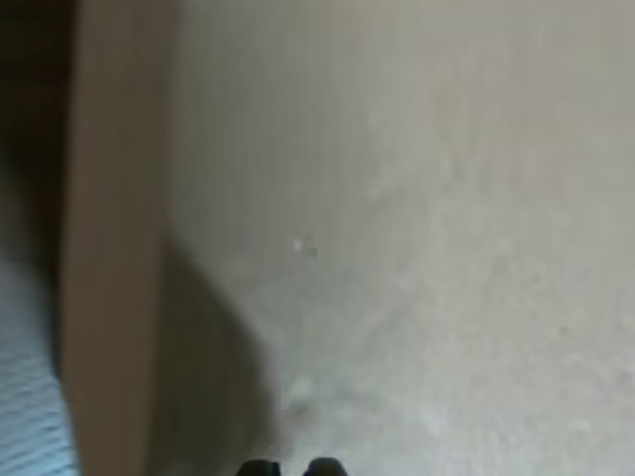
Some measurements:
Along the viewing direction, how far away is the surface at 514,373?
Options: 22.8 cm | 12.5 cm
12.5 cm
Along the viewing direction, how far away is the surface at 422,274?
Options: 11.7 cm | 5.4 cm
11.7 cm
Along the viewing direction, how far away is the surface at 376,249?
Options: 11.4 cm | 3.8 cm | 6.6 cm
11.4 cm
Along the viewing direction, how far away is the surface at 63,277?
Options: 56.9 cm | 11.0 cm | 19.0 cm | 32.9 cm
19.0 cm
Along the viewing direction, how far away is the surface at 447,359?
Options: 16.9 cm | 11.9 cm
11.9 cm
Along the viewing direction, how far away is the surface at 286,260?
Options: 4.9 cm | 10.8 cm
10.8 cm
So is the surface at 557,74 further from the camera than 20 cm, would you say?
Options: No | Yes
No
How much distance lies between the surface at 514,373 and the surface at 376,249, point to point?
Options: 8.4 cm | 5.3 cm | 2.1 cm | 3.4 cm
3.4 cm
